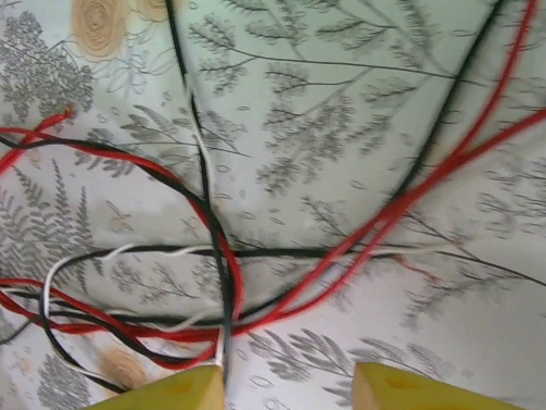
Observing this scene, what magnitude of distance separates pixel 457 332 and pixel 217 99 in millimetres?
132

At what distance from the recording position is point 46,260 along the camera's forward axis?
0.26 metres

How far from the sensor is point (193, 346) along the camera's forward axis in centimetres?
20.7

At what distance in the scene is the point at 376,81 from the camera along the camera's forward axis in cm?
15.1

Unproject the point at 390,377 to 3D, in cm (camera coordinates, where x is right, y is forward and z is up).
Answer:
(2.3, 8.0, -3.3)

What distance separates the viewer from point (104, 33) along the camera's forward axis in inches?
8.37

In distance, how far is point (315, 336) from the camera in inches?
6.84

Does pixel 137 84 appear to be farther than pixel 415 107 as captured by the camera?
Yes

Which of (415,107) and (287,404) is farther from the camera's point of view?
(287,404)

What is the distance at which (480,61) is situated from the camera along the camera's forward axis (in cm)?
13.4

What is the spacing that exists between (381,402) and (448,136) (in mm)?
100

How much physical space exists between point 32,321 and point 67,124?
0.12 meters

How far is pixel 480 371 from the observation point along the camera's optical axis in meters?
0.14

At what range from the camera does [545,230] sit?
130mm

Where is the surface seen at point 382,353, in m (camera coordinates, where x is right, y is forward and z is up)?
(0.042, 0.160, -0.058)

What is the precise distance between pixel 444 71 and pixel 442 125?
18 mm

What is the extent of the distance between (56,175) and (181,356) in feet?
0.41

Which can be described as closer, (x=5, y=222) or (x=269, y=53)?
(x=269, y=53)

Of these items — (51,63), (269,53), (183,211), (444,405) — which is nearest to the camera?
(444,405)

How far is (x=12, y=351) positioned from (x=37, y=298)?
0.205ft

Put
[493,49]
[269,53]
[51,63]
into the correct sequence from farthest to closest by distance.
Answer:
[51,63]
[269,53]
[493,49]

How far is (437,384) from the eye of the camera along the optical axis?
0.08 metres

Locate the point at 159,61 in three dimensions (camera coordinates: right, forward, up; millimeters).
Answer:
(-52, 198, 66)
